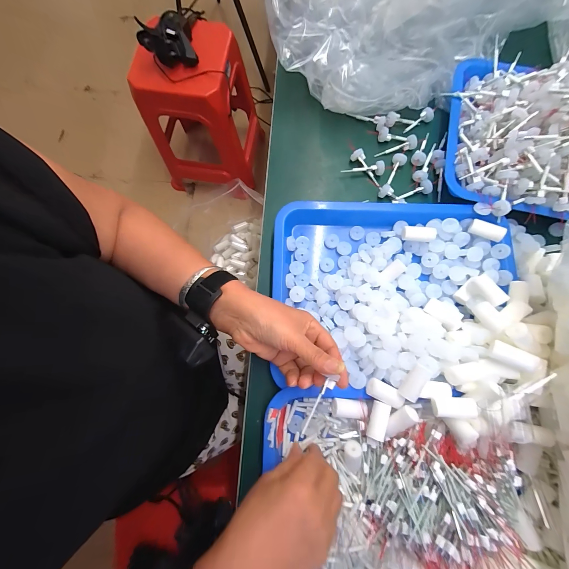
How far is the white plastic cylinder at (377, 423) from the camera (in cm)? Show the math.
Edge pixels: (382, 402), (373, 440)
Physical span ≈ 4.5 cm
Span in the image = √((382 - 373)² + (440 - 402)²) = 39 px
Focal length ≈ 250 px
Depth = focal length · physical span / span in the image = 250 · 4.5 / 39 = 28.8 cm
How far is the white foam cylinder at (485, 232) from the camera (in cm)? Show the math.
Edge pixels: (470, 225), (504, 236)
Physical span ≈ 5.0 cm
Span in the image = √((504 - 470)² + (236 - 225)²) = 36 px
Depth = focal length · physical span / span in the image = 250 · 5.0 / 36 = 34.7 cm
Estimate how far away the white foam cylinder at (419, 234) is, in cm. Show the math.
Edge pixels: (401, 232), (436, 235)
Physical span ≈ 5.0 cm
Span in the image = √((436 - 401)² + (235 - 232)²) = 35 px
Depth = focal length · physical span / span in the image = 250 · 5.0 / 35 = 35.7 cm
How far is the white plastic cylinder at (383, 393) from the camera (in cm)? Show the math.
Edge pixels: (366, 384), (404, 403)
Physical span ≈ 5.0 cm
Span in the image = √((404 - 366)² + (403 - 384)²) = 42 px
Depth = focal length · physical span / span in the image = 250 · 5.0 / 42 = 29.8 cm
